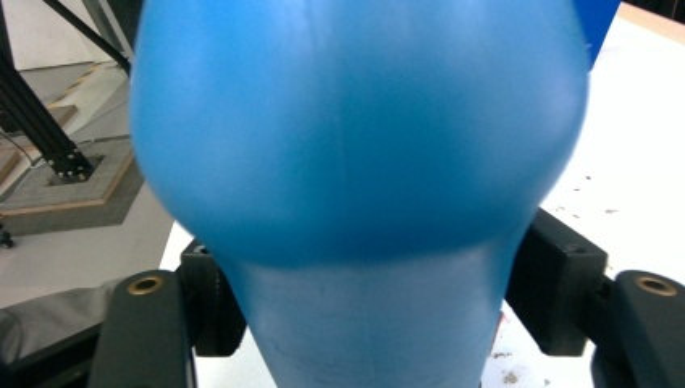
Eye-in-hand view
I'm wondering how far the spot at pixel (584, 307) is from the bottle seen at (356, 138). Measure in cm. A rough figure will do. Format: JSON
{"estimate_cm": 7}
